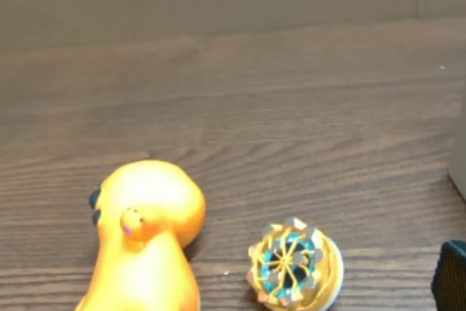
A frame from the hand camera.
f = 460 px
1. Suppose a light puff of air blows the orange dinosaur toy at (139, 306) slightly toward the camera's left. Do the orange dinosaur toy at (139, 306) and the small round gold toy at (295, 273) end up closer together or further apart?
Further apart
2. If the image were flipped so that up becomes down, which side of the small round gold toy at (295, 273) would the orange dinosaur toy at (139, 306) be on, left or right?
Left
